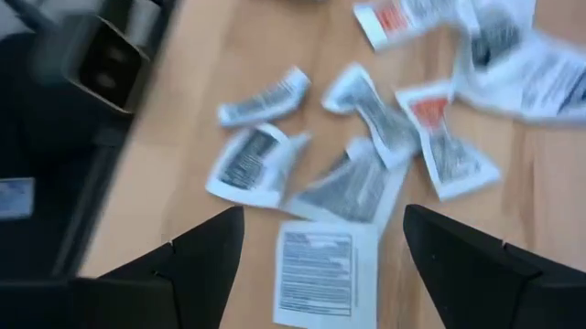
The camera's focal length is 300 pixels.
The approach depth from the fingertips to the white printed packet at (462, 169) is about 39 mm.
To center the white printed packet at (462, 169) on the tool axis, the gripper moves 71 mm right and 2 mm up.
